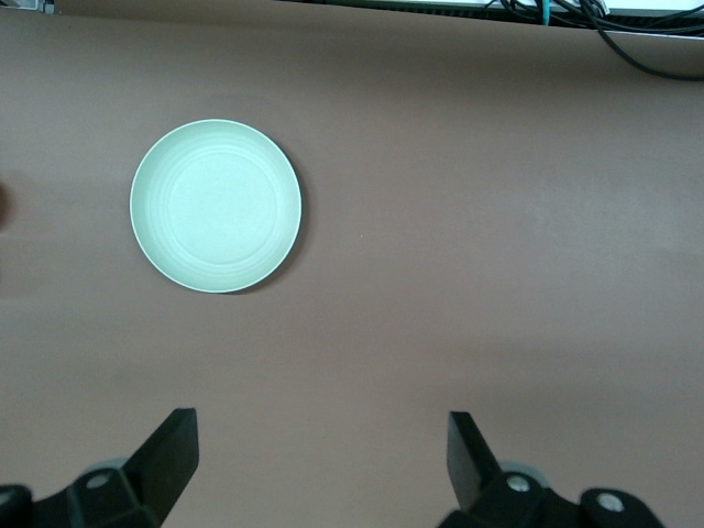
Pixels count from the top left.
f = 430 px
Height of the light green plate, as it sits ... 20 millimeters
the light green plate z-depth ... 576 millimeters
